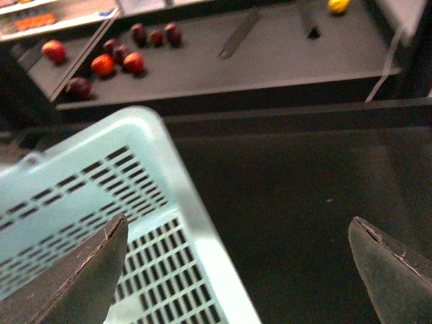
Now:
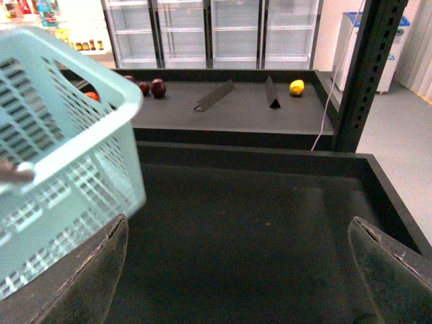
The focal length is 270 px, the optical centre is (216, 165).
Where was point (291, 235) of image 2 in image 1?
[359, 212]
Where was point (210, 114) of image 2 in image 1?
[238, 60]
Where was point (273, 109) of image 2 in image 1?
[310, 41]
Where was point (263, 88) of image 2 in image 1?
[295, 10]
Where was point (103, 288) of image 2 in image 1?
on the gripper
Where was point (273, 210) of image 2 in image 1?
[333, 182]
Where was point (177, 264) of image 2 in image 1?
[242, 259]
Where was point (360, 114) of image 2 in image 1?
out of view
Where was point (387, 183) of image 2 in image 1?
out of view
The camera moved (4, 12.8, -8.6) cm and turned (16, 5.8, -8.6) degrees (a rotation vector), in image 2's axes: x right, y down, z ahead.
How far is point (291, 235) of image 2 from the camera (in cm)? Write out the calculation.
In image 1: (359, 212)
Lens distortion: small
Without the rotation = (359, 212) rotated by (-16, -5.8, 8.6) degrees = (323, 312)
Disparity in y = 312 - 235 = 77 px
Pixels from centre = 312 - 165 = 147 px
Depth = (focal length * move down - pixels from centre * move ahead) / disparity = (270 * 12.8 - 147 * (-8.6)) / 77 = (3456 - (-1264.2)) / 77 = 4720.2 / 77 = 61.3 cm
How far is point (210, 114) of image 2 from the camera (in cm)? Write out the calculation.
In image 1: (238, 60)
Lens distortion: small
Without the rotation = (238, 60) rotated by (-16, -5.8, 8.6) degrees = (219, 142)
Disparity in y = 142 - 114 = 28 px
Pixels from centre = 142 - 165 = -23 px
Depth = (focal length * move down - pixels from centre * move ahead) / disparity = (270 * 12.8 - (-23) * (-8.6)) / 28 = (3456 - 197.8) / 28 = 3258.2 / 28 = 116.4 cm
